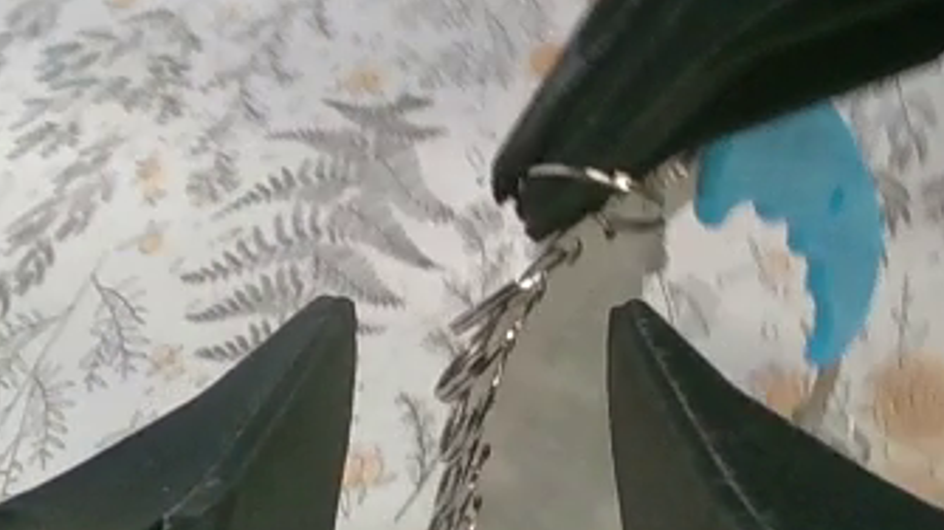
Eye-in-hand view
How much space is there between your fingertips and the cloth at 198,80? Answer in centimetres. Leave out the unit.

36.7

